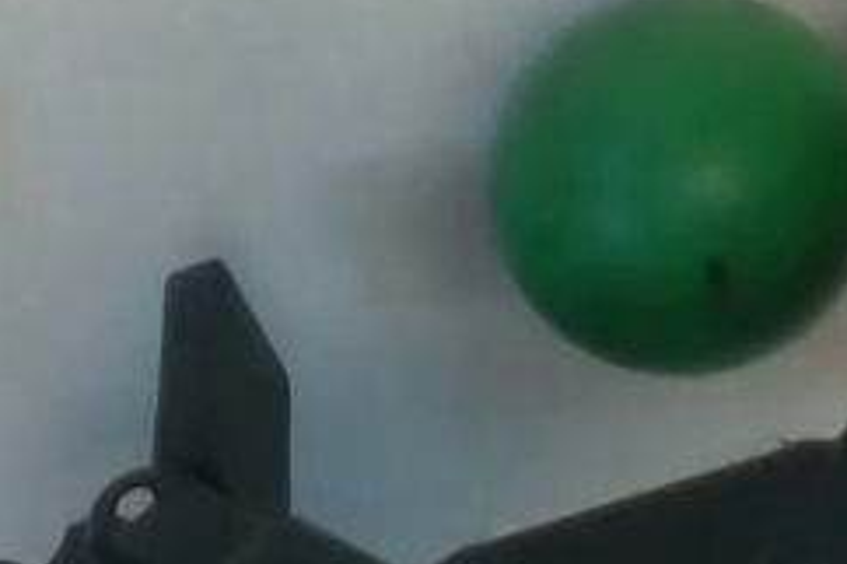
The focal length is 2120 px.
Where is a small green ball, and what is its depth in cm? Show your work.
Location: (684, 162)
Endpoints: (546, 318), (820, 43)
Apparent span = sqrt((820 - 546)^2 + (318 - 43)^2) = 388 px
Actual span: about 4.2 cm
Depth = focal length * actual span / apparent span = 2120 * 4.2 / 388 = 22.9 cm
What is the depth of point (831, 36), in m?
0.25
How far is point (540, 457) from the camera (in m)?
0.29
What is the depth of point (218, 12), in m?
0.26
